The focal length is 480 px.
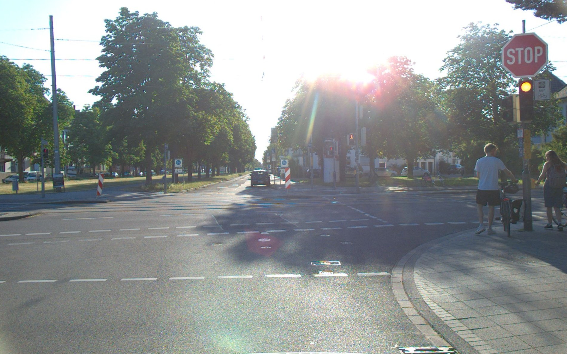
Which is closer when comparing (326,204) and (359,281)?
(359,281)

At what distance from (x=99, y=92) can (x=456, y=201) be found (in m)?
28.3

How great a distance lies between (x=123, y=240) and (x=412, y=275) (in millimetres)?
6469

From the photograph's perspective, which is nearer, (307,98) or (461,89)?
(461,89)

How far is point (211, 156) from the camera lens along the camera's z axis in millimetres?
74560

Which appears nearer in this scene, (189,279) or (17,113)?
(189,279)

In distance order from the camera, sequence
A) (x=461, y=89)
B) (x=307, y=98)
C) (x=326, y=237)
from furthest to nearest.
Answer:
(x=307, y=98) → (x=461, y=89) → (x=326, y=237)

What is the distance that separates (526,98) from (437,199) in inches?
667

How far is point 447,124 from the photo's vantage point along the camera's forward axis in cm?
3553

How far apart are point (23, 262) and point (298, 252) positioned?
15.6 feet

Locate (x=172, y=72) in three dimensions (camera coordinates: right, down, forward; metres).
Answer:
(-8.85, -7.90, 38.40)

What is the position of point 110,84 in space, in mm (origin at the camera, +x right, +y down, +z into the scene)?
(-13239, -6779, 36992)

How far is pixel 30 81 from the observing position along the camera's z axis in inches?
2563

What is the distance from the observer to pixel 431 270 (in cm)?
726

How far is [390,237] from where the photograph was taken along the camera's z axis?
1057cm

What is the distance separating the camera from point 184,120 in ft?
120

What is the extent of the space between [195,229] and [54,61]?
1050 inches

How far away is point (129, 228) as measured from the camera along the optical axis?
12734mm

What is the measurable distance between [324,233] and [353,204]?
730cm

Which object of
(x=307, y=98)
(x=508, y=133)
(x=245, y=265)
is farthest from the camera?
(x=307, y=98)

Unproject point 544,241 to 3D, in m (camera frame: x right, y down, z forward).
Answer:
(4.69, 1.11, 8.68)

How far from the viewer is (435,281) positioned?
655cm

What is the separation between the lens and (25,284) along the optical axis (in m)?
6.58
